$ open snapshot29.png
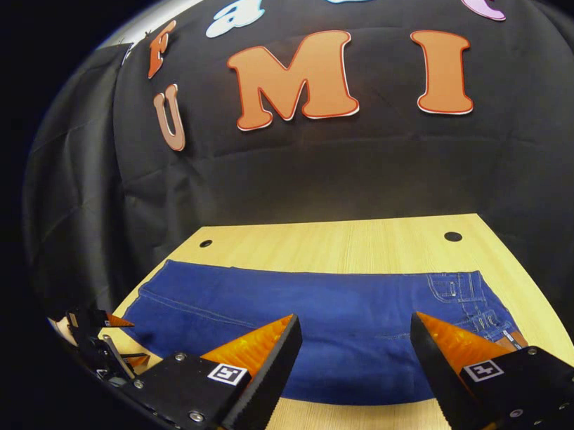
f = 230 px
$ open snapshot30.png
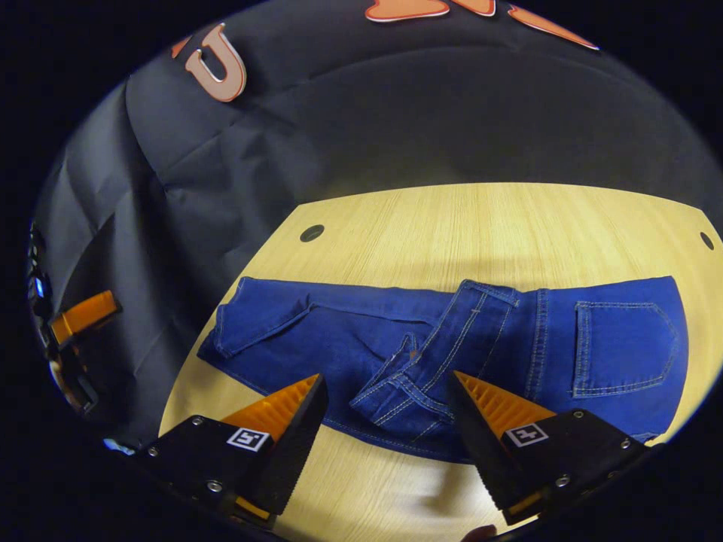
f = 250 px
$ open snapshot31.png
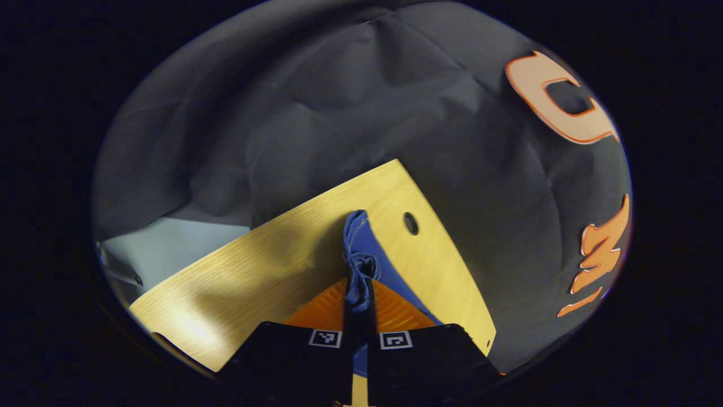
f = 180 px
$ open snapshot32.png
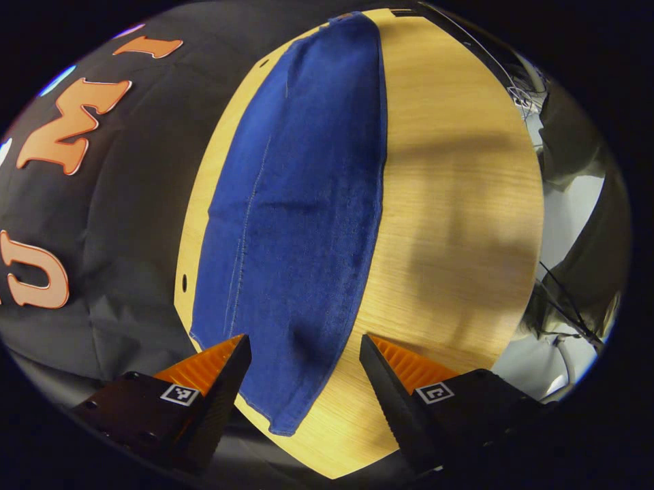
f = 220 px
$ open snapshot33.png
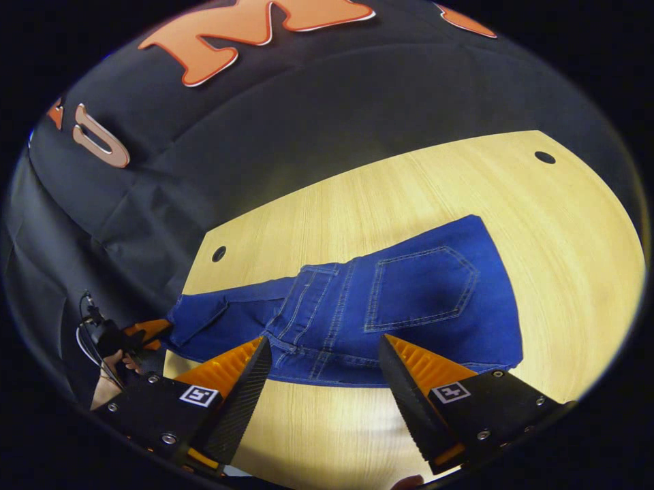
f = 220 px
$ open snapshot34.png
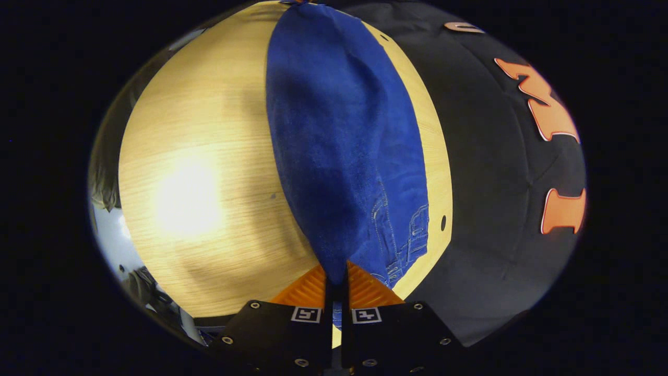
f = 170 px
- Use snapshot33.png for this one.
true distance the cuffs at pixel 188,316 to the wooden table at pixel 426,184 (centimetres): 60.5
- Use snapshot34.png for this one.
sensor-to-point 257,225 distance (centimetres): 12.6
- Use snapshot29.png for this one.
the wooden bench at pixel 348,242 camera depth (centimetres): 58.5
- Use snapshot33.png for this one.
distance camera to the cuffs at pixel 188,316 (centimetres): 40.8
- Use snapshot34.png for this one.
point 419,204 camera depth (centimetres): 28.4
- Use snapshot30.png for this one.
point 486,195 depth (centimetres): 37.7
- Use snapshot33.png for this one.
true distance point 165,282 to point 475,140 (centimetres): 117.6
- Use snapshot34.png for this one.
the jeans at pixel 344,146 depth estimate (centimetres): 15.5
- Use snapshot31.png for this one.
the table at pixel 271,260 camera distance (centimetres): 16.5
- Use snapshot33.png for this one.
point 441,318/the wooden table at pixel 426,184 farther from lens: wooden table at pixel 426,184
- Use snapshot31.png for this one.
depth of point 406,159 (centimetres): 47.3
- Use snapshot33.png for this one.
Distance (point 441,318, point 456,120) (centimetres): 47.2
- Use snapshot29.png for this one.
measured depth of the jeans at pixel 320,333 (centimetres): 32.5
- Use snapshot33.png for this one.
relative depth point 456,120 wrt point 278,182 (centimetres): -19.1
